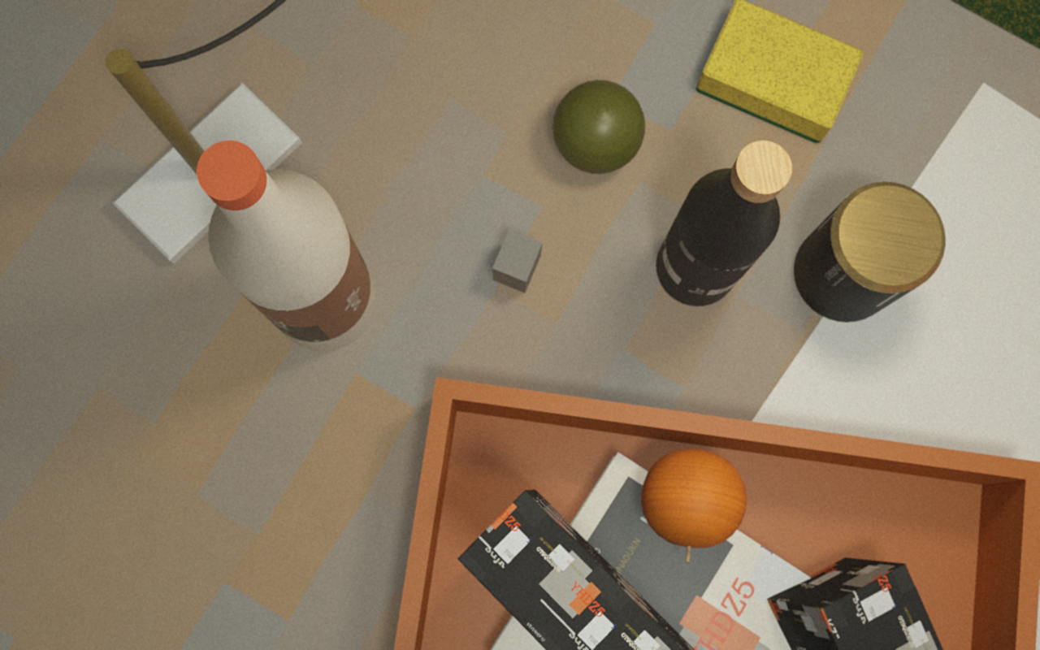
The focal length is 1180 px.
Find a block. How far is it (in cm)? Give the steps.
Location: (517, 261)
Edge pixels: (506, 285), (527, 237)
Span in the image = sqrt((527 - 506)^2 + (285 - 237)^2) = 52 px
True span ≈ 3.8 cm
Depth = focal length * true span / span in the image = 1180 * 3.8 / 52 = 86.2 cm
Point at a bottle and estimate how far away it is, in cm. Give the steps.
Location: (724, 226)
Edge pixels: (690, 191), (762, 253)
Span in the image = sqrt((762 - 690)^2 + (253 - 191)^2) = 95 px
True span ≈ 5.8 cm
Depth = focal length * true span / span in the image = 1180 * 5.8 / 95 = 72.0 cm
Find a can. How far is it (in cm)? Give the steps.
Location: (869, 252)
Edge pixels: (830, 215), (908, 293)
Span in the image = sqrt((908 - 830)^2 + (293 - 215)^2) = 110 px
True span ≈ 7.0 cm
Depth = focal length * true span / span in the image = 1180 * 7.0 / 110 = 75.1 cm
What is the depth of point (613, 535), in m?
0.792
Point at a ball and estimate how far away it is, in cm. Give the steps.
Location: (599, 127)
Edge pixels: (599, 80), (599, 173)
Span in the image = 173 - 80 = 93 px
True span ≈ 6.5 cm
Depth = focal length * true span / span in the image = 1180 * 6.5 / 93 = 82.5 cm
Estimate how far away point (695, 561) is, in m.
0.789
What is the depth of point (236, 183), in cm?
56.0
